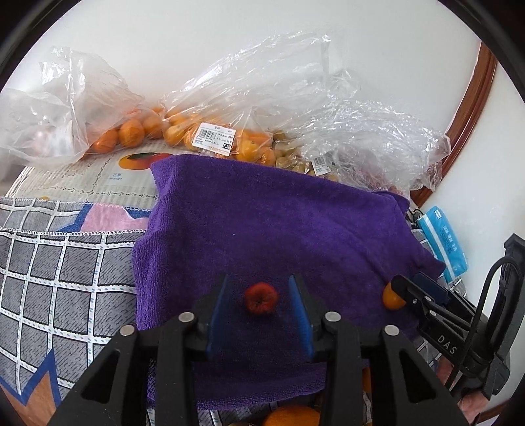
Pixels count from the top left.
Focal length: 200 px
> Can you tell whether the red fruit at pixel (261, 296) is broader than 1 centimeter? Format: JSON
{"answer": true}
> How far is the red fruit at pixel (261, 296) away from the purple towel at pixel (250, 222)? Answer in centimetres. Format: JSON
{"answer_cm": 8.5}
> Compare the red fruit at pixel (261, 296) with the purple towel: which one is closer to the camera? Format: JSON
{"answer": "red fruit"}
